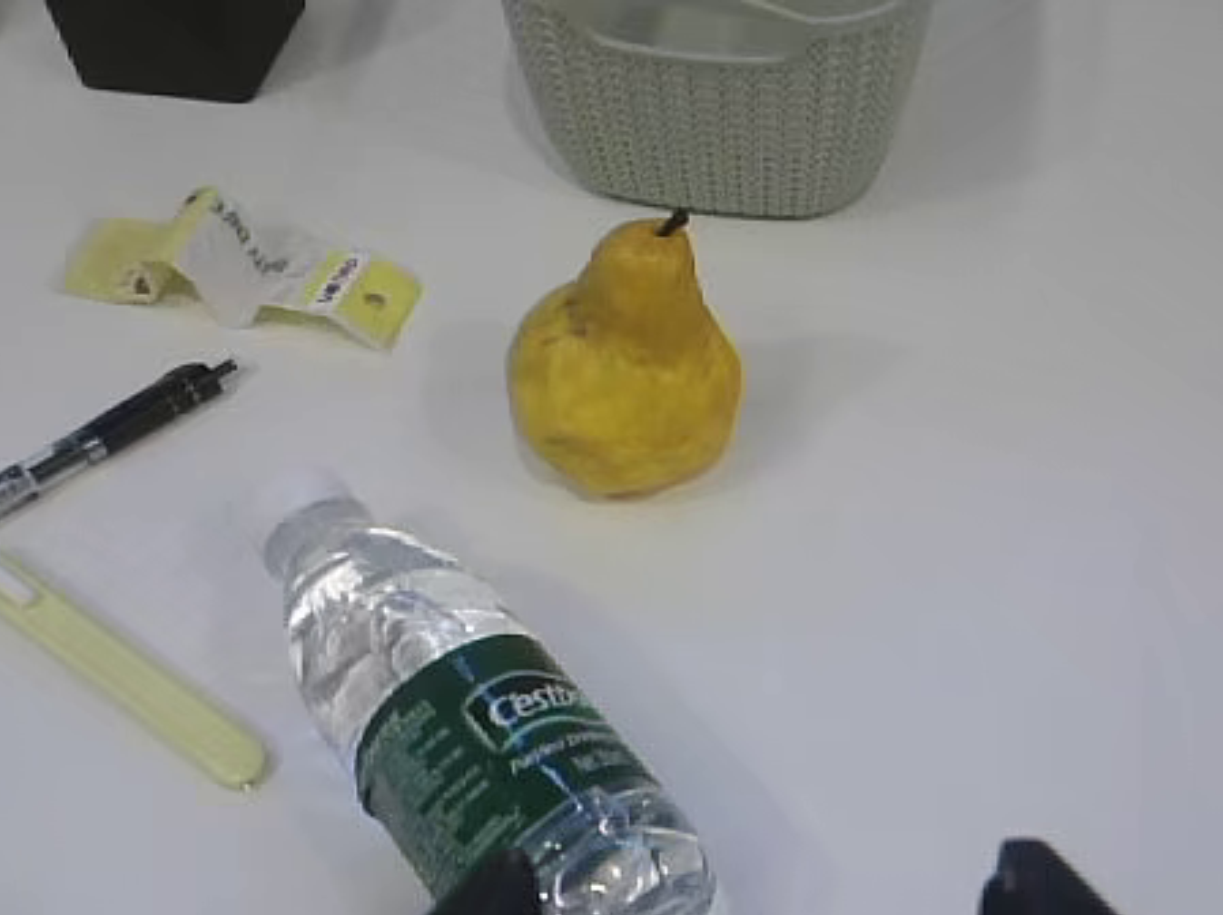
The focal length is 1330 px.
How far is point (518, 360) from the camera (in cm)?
40.5
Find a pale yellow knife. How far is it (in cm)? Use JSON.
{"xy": [178, 714], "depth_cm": 38.2}
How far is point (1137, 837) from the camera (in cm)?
36.9
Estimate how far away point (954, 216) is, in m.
0.514
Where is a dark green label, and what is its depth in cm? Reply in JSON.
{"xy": [475, 750], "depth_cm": 32.0}
